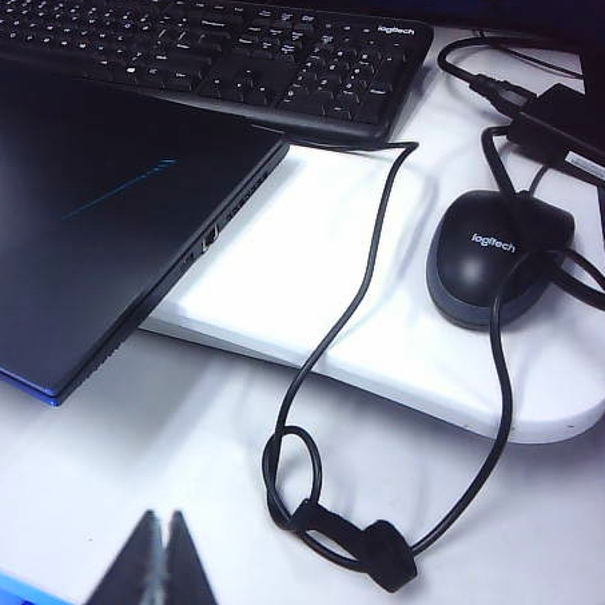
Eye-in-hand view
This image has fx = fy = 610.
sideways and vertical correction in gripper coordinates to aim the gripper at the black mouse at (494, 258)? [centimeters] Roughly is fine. It's 14 cm to the right and 6 cm down.
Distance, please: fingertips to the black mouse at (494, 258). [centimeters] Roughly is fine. 24 cm from the fingertips.
